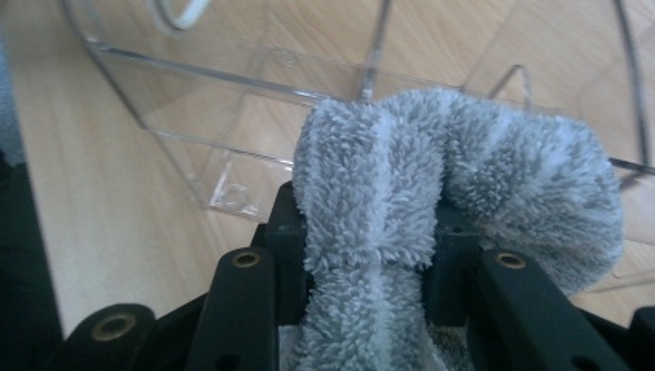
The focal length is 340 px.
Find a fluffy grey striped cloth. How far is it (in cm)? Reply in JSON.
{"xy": [431, 178], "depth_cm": 8.1}
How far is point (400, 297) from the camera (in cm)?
7.5
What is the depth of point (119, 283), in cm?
18.3
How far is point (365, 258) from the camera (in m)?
0.07
